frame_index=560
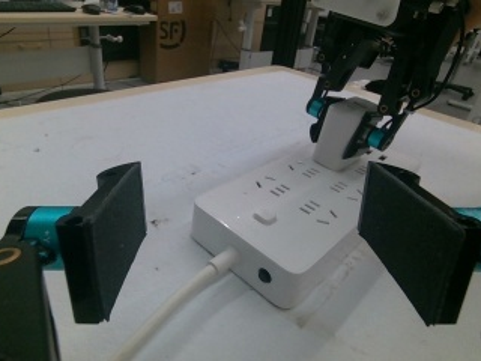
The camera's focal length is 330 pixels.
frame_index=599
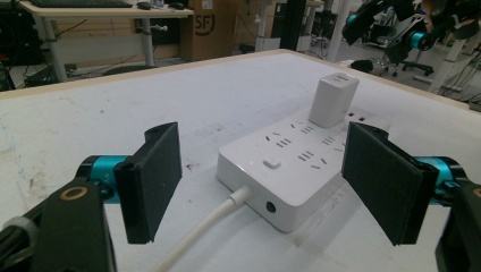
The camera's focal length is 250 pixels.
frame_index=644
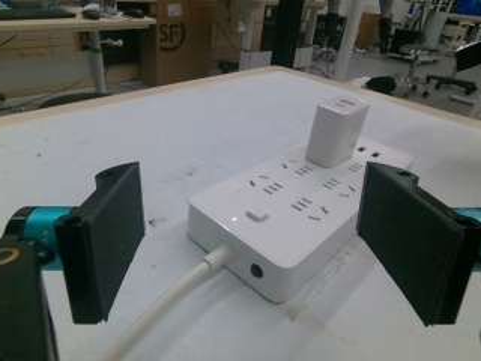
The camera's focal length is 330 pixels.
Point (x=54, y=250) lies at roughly 77 mm from the camera.
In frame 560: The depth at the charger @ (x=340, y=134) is 261 mm.
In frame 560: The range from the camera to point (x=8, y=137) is 309 mm.
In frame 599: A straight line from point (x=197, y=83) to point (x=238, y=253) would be 315 mm long.
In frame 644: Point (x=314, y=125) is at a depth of 271 mm.
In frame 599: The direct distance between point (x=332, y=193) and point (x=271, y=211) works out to 74 mm.
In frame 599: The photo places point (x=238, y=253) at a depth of 167 mm.
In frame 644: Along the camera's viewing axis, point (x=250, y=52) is 2270 mm out.
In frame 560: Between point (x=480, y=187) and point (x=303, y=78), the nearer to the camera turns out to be point (x=480, y=187).
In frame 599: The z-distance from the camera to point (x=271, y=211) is 184 mm.
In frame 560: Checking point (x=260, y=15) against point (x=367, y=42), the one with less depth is point (x=367, y=42).
